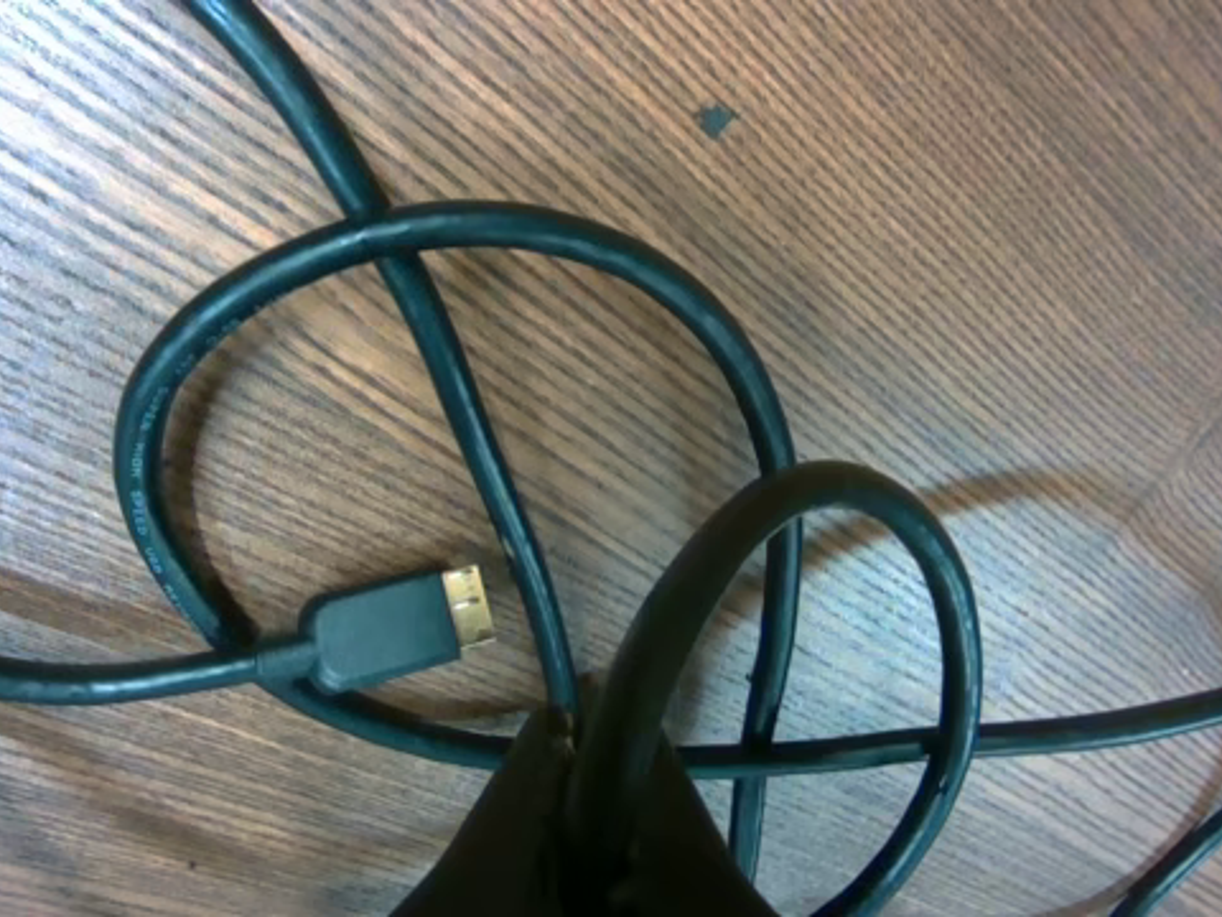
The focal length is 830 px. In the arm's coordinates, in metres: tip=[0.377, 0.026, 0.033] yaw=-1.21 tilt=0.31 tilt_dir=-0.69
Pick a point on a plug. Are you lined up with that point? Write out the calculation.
Plug: at (390, 627)
Where the gripper would land: (526, 596)
Offset right in the image ≈ -0.022 m
Offset up in the image ≈ 0.000 m
Image right, in the arm's axes = (cos(yaw), sin(yaw)) = (cos(-1.21), sin(-1.21)) = (0.353, -0.936)
Image up, in the arm's axes = (-sin(yaw), cos(yaw)) = (0.936, 0.353)
Move = offset right × image right + offset up × image up = -0.022 × (0.353, -0.936) + 0.000 × (0.936, 0.353) = (-0.008, 0.021) m
New position = tip + move = (0.377, 0.026) + (-0.008, 0.021) = (0.369, 0.047) m
Length of the move = √((-0.008)² + 0.021²) = 0.022 m
Lined up (within 0.02 m)? 0.022 ≥ 0.02, so no
